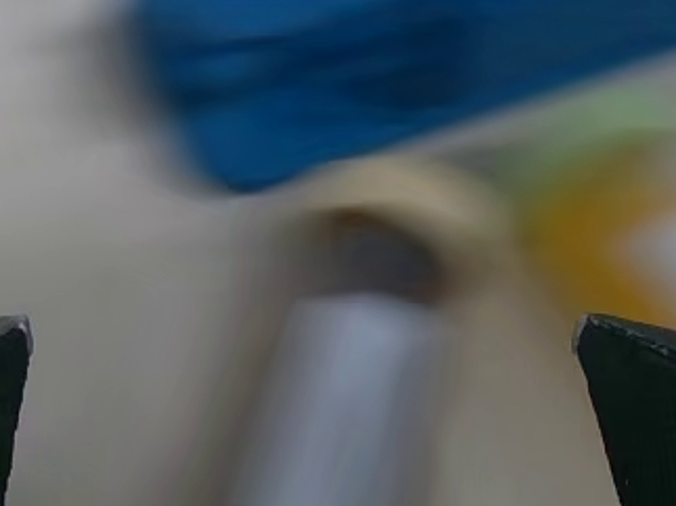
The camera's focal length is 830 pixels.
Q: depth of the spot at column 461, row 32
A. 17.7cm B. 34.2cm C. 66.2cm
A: A.
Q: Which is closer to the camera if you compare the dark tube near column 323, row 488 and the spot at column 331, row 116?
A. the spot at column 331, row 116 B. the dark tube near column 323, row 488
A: B.
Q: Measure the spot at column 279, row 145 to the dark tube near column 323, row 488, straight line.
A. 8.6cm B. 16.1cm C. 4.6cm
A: A.
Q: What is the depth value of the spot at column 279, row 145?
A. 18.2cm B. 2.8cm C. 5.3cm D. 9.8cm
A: A.
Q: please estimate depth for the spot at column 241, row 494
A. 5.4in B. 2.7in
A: A.
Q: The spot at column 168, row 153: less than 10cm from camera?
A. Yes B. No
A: B.
